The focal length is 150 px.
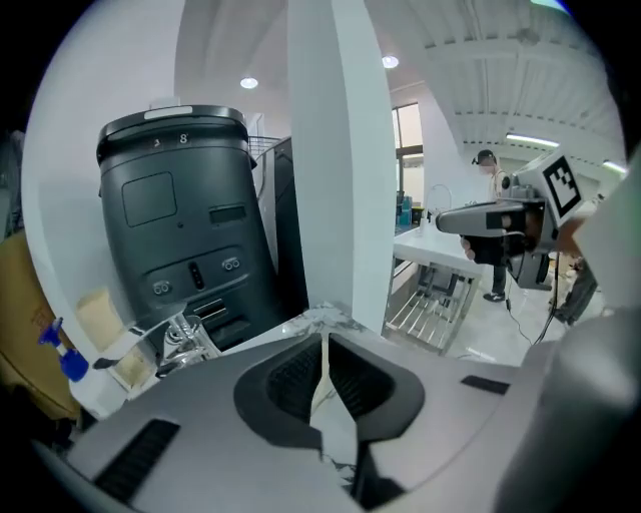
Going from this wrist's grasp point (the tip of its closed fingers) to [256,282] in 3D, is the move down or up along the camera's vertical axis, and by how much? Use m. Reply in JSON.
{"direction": "down", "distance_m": 0.036}

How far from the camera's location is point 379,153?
31.8 centimetres

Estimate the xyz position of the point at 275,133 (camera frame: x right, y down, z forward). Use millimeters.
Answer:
(-1819, -4911, 4830)

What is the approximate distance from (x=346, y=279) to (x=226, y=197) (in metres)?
0.44

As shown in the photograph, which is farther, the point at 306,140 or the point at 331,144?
the point at 306,140

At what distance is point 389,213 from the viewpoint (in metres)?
0.41

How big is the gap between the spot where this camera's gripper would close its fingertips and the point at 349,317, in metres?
0.17

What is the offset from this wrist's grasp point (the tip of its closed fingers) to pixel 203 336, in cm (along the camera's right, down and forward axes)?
(-13.4, 2.9, 1.6)

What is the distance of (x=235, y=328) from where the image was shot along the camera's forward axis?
515 millimetres

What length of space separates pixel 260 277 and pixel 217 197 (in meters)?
0.32

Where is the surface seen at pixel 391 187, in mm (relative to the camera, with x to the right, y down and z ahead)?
(195, -201, 386)

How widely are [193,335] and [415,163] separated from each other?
629.3cm

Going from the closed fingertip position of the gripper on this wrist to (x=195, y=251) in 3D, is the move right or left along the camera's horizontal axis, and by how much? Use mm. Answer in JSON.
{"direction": "left", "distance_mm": 389}

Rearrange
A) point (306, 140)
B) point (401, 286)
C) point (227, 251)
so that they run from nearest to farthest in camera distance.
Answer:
point (306, 140) < point (227, 251) < point (401, 286)

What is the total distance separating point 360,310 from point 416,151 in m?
6.10

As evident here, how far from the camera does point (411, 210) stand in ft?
12.96

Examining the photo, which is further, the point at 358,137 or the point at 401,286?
the point at 401,286

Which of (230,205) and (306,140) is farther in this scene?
(230,205)

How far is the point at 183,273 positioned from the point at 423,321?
1.48m

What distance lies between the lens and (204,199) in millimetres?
367

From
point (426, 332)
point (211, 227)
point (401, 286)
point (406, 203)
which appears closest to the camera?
point (211, 227)

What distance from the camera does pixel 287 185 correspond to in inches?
26.36

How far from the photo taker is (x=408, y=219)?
3783 millimetres

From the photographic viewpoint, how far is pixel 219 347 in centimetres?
48.0

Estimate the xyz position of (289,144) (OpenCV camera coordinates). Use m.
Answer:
(-0.149, -0.526, 0.597)

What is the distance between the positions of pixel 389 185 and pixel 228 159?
499 millimetres

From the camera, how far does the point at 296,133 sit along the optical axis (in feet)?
1.20
